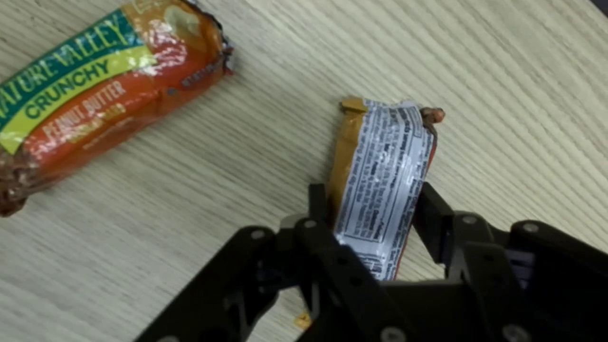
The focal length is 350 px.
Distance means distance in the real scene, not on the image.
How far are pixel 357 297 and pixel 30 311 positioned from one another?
18.3 centimetres

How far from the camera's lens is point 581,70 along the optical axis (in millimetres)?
181

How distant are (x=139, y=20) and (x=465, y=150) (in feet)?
0.534

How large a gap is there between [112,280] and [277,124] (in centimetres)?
11.5

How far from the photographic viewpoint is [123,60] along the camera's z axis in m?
0.131

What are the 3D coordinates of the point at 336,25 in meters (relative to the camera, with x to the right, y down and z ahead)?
(0.014, -0.067, 0.163)

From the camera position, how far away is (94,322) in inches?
7.07

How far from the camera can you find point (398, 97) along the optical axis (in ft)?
0.569

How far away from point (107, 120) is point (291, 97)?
0.260ft

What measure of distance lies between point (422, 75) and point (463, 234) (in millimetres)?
90

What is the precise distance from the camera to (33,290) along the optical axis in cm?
17.3

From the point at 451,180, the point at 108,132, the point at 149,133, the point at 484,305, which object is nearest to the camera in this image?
the point at 484,305

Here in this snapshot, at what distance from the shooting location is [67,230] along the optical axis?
0.553 ft

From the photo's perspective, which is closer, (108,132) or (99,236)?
(108,132)

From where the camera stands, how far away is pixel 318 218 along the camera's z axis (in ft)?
0.454

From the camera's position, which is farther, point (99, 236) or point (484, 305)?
point (99, 236)

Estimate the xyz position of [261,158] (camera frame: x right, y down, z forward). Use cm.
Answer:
(-2.2, -0.4, 17.2)

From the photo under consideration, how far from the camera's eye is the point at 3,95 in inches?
5.09

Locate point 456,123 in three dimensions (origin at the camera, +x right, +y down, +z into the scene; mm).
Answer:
(77, -22, 180)

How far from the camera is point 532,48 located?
0.176 metres

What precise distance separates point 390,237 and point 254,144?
0.254 ft

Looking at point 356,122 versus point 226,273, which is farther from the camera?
point 356,122

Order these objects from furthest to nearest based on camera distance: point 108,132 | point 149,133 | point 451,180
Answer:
point 451,180, point 149,133, point 108,132
